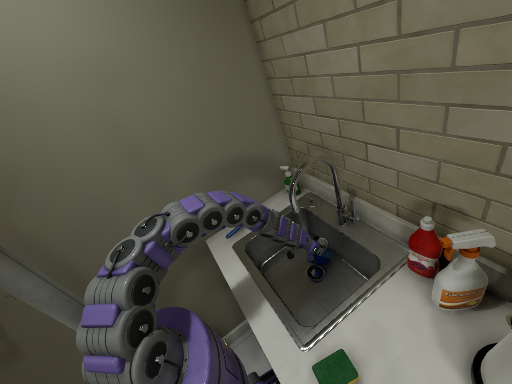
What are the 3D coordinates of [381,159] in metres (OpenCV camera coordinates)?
(0.383, -0.099, 0.693)

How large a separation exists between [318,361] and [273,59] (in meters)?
1.008

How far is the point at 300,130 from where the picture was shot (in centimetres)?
98.6

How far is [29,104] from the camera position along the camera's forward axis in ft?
2.221

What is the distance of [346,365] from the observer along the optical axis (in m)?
0.559

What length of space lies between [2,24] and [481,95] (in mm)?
1125

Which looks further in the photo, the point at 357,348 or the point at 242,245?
the point at 242,245

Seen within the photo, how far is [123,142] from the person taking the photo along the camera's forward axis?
2.712ft

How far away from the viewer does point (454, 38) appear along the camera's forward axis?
40.5 centimetres

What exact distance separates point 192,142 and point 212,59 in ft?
1.059

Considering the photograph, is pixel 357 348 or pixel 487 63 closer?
pixel 487 63

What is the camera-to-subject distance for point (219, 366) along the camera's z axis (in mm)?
524

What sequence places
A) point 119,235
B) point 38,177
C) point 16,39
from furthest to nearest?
point 119,235 > point 38,177 > point 16,39

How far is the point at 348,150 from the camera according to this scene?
796mm

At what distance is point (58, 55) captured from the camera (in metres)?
0.667

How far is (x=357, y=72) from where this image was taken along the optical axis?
60.2 centimetres

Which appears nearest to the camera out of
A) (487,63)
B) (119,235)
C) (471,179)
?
(487,63)

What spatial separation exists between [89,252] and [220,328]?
953 mm

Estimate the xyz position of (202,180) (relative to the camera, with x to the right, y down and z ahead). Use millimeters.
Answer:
(-241, -52, 1026)

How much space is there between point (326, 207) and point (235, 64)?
2.362ft

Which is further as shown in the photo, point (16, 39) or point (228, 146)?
point (228, 146)

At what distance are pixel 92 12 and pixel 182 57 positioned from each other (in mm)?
265

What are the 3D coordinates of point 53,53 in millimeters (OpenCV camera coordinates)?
(-588, -402, 661)
